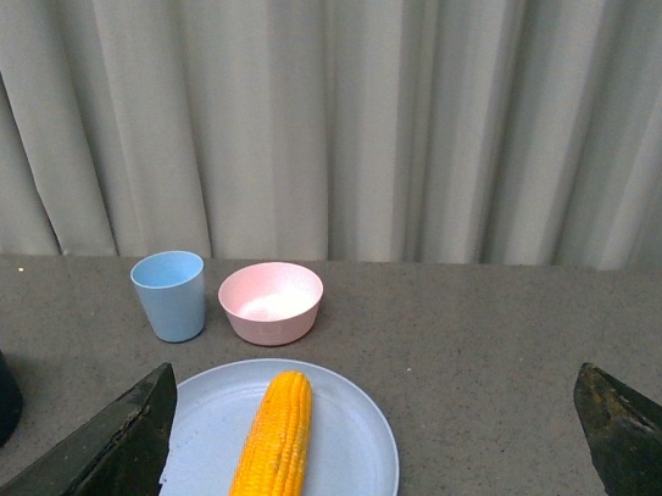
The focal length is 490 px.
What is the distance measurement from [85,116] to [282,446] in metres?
0.51

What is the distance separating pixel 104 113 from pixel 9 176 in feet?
0.55

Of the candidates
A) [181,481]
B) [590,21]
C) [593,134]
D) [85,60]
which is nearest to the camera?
[181,481]

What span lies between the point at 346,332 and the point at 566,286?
31.3cm

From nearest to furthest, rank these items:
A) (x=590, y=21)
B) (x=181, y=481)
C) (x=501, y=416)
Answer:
1. (x=181, y=481)
2. (x=501, y=416)
3. (x=590, y=21)

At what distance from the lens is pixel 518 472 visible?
395mm

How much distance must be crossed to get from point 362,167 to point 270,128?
0.13m

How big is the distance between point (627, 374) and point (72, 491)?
1.844ft

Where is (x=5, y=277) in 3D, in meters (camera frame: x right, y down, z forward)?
(-0.462, 0.042, 0.676)

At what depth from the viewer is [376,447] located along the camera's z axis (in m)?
0.40

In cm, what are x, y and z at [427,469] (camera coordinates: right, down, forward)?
(8.0, 18.5, 39.8)

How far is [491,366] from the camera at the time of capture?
51.0 cm

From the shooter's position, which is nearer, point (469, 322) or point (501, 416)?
point (501, 416)

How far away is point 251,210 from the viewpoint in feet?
2.23

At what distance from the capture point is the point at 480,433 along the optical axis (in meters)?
0.43

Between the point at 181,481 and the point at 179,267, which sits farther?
the point at 179,267

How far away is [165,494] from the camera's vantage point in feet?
1.21

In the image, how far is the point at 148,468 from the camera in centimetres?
8.4

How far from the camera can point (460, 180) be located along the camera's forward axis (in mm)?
659

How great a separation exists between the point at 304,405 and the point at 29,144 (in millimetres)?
490

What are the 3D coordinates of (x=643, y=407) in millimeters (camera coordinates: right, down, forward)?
(54, 27, 82)

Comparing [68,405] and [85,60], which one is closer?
[68,405]

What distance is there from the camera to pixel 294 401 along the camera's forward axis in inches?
16.12
